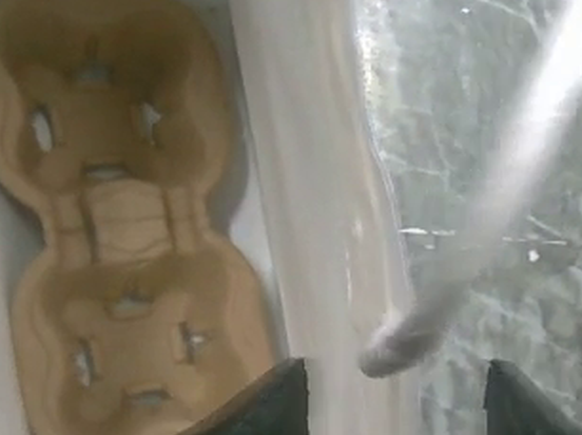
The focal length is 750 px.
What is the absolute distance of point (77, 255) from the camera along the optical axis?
13.54 inches

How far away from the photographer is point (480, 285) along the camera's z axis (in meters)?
0.412

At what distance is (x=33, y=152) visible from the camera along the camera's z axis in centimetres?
35.4

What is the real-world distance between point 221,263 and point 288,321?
0.051 meters

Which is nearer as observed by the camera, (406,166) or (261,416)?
(261,416)

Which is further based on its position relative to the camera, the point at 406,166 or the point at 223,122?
the point at 406,166

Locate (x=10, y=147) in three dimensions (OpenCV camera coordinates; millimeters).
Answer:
(-114, -28, 337)

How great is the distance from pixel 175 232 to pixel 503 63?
205mm

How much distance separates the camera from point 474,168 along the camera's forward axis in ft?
1.361

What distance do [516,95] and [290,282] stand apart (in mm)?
168

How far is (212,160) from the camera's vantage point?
14.60 inches

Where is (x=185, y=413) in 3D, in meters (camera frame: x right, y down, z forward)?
(-0.049, 0.092, 0.358)

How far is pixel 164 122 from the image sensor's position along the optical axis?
1.254ft

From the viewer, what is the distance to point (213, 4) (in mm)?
389

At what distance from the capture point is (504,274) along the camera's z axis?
41.4cm

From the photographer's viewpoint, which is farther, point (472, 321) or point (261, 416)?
point (472, 321)

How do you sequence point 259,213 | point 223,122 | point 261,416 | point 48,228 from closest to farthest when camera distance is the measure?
point 261,416, point 48,228, point 223,122, point 259,213

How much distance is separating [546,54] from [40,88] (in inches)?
10.35

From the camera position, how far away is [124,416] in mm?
348

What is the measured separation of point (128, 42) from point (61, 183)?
73 mm

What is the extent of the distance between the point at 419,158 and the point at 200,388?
169 millimetres

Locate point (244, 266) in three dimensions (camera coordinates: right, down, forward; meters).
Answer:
(-0.021, 0.024, 0.366)

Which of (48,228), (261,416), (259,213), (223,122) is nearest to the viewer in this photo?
(261,416)
